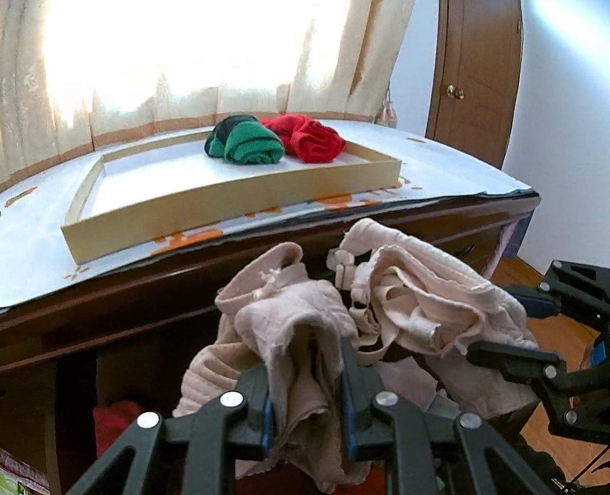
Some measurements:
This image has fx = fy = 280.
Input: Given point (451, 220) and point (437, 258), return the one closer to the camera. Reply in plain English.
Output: Of point (451, 220) and point (437, 258), the lower depth value goes to point (437, 258).
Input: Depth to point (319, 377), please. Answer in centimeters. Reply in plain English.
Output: In this image, the depth of point (319, 377) is roughly 8.9 centimeters.
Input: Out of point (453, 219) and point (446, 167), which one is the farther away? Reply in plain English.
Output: Between point (453, 219) and point (446, 167), the one lying at greater depth is point (446, 167).
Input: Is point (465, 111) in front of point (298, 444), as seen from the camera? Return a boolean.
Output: false
